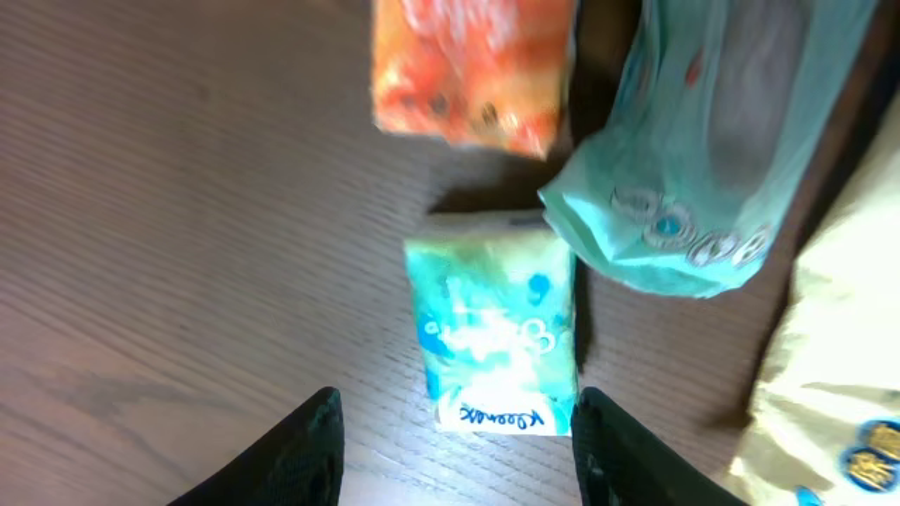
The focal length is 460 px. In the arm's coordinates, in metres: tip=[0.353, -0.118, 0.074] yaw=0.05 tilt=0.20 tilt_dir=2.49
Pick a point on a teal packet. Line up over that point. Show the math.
Teal packet: pixel (488, 259)
Going straight down, the gripper lands at: (472, 318)
Gap right in the image ≈ 0.004 m
Gap up in the image ≈ 0.019 m
Image right, in the arm's axes = (cos(yaw), sin(yaw)) = (cos(0.05), sin(0.05)) = (0.999, 0.050)
Image up, in the arm's axes = (-sin(yaw), cos(yaw)) = (-0.050, 0.999)
Move = gap right × image right + gap up × image up = 0.004 × (0.999, 0.050) + 0.019 × (-0.050, 0.999) = (0.003, 0.019) m
New position = tip + move = (0.353, -0.118) + (0.003, 0.019) = (0.356, -0.099) m
Distance to move = √(0.003² + 0.019²) = 0.019 m
Already lined up (within 0.02 m)? 0.019 < 0.02, so yes
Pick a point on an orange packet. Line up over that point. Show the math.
Orange packet: pixel (473, 55)
Going straight down, the gripper lands at: (472, 318)
Gap right in the image ≈ -0.001 m
Gap up in the image ≈ 0.072 m
Image right, in the arm's axes = (cos(yaw), sin(yaw)) = (cos(0.05), sin(0.05)) = (0.999, 0.050)
Image up, in the arm's axes = (-sin(yaw), cos(yaw)) = (-0.050, 0.999)
Move = gap right × image right + gap up × image up = -0.001 × (0.999, 0.050) + 0.072 × (-0.050, 0.999) = (-0.005, 0.072) m
New position = tip + move = (0.353, -0.118) + (-0.005, 0.072) = (0.348, -0.046) m
Distance to move = √((-0.005)² + 0.072²) = 0.072 m
Already lined up (within 0.02 m)? 0.072 ≥ 0.02, so no
